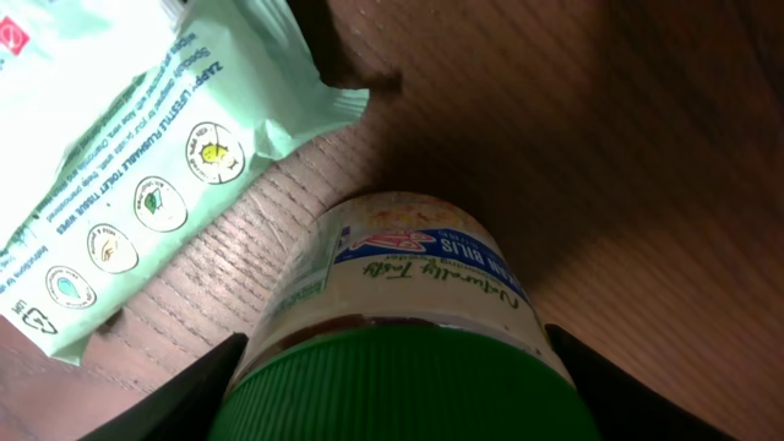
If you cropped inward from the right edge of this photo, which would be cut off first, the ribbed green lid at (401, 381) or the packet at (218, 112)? the ribbed green lid
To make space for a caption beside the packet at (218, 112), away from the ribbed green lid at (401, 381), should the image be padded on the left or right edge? left
